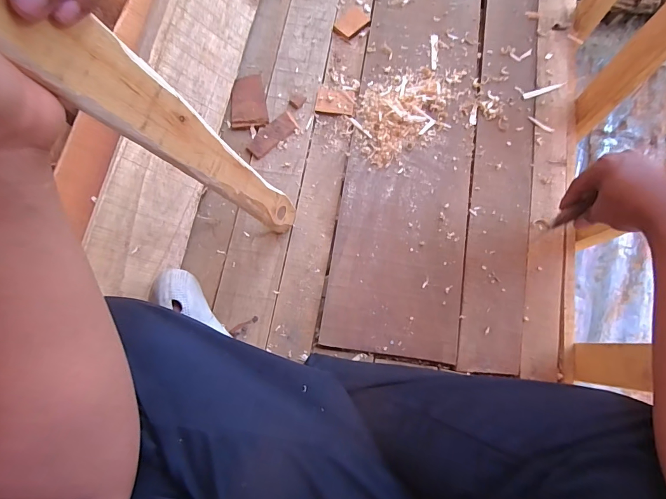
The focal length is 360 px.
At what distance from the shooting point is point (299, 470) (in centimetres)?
33.1

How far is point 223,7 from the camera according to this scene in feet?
1.958

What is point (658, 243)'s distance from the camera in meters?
0.339

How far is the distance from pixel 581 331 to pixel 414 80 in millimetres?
856

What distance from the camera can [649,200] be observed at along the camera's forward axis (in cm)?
35.2

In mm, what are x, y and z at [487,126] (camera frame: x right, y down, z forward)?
(254, -203, 594)

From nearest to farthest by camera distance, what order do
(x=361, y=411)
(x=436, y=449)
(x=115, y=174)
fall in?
1. (x=436, y=449)
2. (x=361, y=411)
3. (x=115, y=174)

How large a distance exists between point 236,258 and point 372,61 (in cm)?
41.3

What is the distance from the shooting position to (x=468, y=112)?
601mm

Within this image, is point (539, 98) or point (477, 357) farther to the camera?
point (539, 98)

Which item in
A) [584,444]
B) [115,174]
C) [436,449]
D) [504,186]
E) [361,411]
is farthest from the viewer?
[504,186]

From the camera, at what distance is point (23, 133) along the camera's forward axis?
170mm

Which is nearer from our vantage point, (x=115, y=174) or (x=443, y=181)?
(x=115, y=174)

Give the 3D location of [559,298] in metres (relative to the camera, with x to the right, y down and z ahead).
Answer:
(0.334, 0.072, 0.533)

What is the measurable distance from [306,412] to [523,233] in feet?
1.355

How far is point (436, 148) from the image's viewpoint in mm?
584

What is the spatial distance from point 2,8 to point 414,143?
514 millimetres

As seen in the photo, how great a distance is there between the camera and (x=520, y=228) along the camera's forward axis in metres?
0.552

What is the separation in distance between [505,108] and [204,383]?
0.600 meters

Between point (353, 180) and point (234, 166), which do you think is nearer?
point (234, 166)

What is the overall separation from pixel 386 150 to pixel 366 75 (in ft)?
0.492

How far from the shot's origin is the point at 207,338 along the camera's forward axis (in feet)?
1.167

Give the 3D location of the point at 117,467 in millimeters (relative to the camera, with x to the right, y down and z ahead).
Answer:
(-153, 155, 257)
